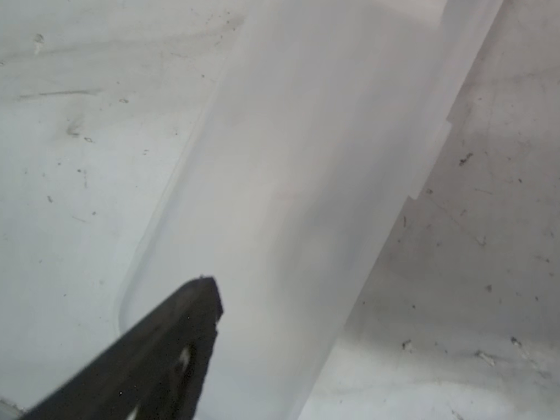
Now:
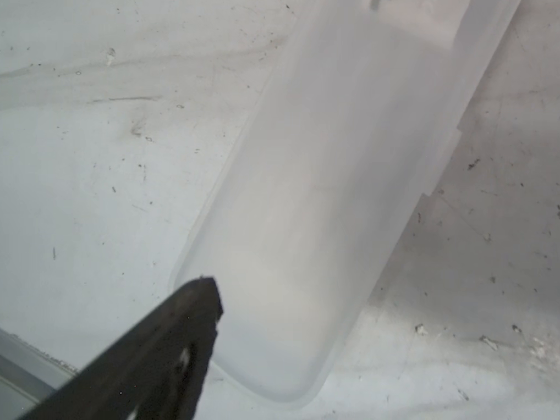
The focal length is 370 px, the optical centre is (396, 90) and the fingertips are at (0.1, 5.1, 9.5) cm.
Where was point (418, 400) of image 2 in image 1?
out of view
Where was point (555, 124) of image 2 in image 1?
[557, 111]
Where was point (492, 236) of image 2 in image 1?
[487, 239]
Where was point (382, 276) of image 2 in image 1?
[363, 289]
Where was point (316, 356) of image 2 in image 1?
[292, 379]
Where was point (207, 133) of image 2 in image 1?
[156, 132]
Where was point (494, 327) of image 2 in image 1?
[491, 341]
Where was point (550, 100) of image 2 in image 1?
[552, 84]
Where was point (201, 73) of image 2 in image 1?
[146, 61]
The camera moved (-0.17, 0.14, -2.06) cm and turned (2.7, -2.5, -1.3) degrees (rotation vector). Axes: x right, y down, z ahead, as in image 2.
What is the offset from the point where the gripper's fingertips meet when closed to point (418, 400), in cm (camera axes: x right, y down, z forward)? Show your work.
Same point in image 1: out of view, so can't triangulate
Estimated depth ≈ 14.2 cm
Right of the camera ≈ 0.9 cm
Down from the camera ≈ 11.1 cm
Offset = (right, down, depth) - fingertips = (0.9, 11.1, 14.2) - (0.1, 5.1, 9.5) = (0.8, 6.0, 4.7) cm
Is that point where the fingertips would close? no
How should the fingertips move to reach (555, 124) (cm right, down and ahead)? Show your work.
Same point in image 1: (557, 111)
Lens distortion: small
Corrected for the turn = (557, 111) rotated by (-2.7, 2.5, 1.3) degrees = (577, 133)
Disparity in x = 577 - 555 = 22 px
Pixels from centre = 577 - 396 = 181 px
Depth = (focal length * move right - pixels from centre * move ahead) / disparity = (370 * (-0.17) - 181 * (-2.06)) / 22 = (-62.9 - (-372.86)) / 22 = 309.96 / 22 = 14.1 cm
Right of the camera = (x - centre x) * depth / focal length = (555 - 396) * 14.1 / 370 = 6.1 cm
Down from the camera = (y - centre y) * depth / focal length = (124 - 90) * 14.1 / 370 = 1.3 cm
Offset = (right, down, depth) - fingertips = (6.1, 1.3, 14.1) - (0.1, 5.1, 9.5) = (6.0, -3.8, 4.6) cm
Is that point where the fingertips would close? no
